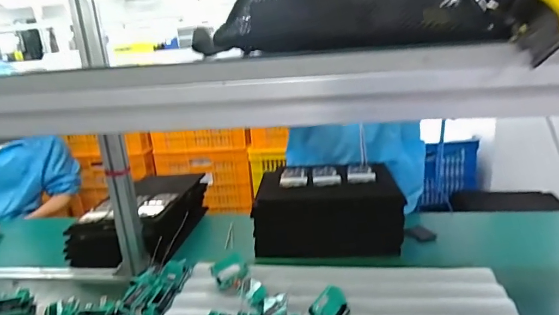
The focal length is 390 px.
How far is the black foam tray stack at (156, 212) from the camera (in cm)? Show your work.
Opposite edges: (68, 227), (202, 217)
Actual span ~ 36.6 cm
Span in the image = sqrt((202 - 68)**2 + (227 - 217)**2) = 134 px
Distance = focal length * actual span / span in the image = 390 * 36.6 / 134 = 106.5 cm
